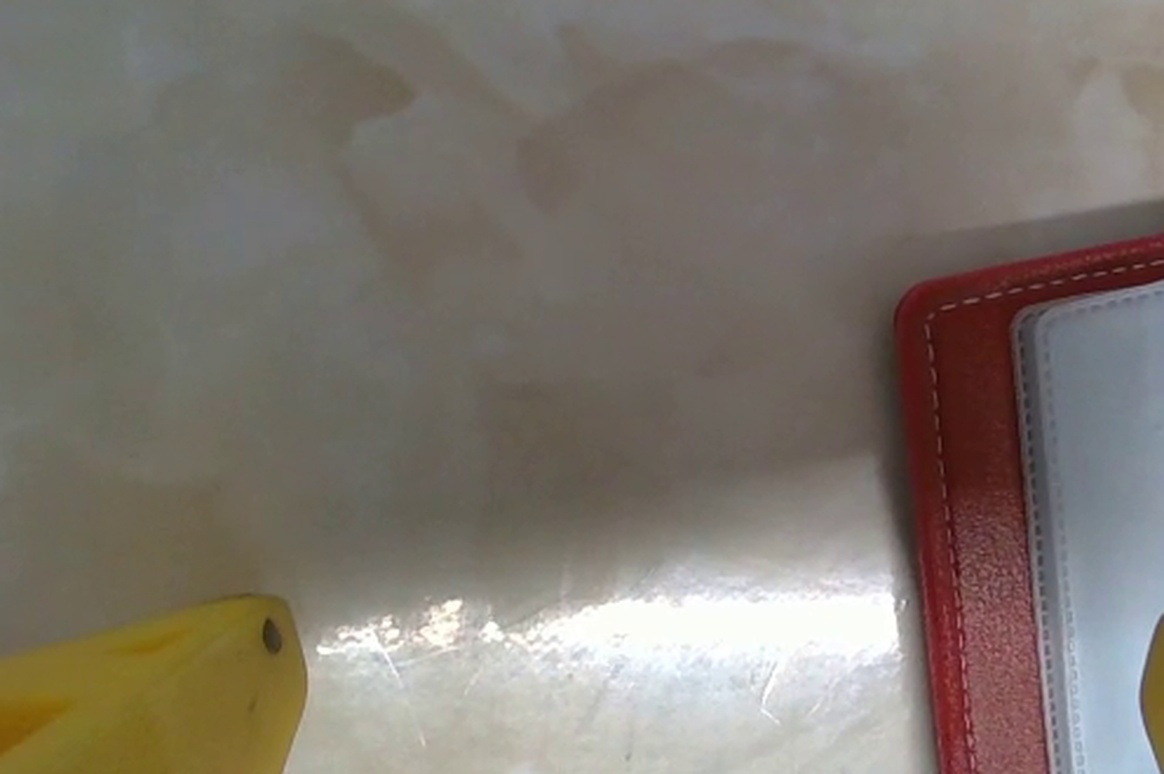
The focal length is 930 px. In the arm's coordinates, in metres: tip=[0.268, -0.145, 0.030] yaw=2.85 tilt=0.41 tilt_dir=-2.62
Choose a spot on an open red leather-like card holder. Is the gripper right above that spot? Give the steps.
Open red leather-like card holder: at (979, 517)
Where the gripper would land: (678, 569)
Gap right in the image ~ 0.038 m
Gap up in the image ~ 0.004 m
Image right, in the arm's axes = (cos(yaw), sin(yaw)) = (cos(2.85), sin(2.85)) = (-0.958, 0.287)
Image up, in the arm's axes = (-sin(yaw), cos(yaw)) = (-0.287, -0.958)
Move = gap right * image right + gap up * image up = 0.038 * (-0.958, 0.287) + 0.004 * (-0.287, -0.958) = (-0.038, 0.007) m
New position = tip + move = (0.268, -0.145) + (-0.038, 0.007) = (0.230, -0.138) m
Length of the move = sqrt((-0.038)**2 + 0.007**2) = 0.039 m
Lined up (within 0.02 m)? 0.039 >= 0.02, so no
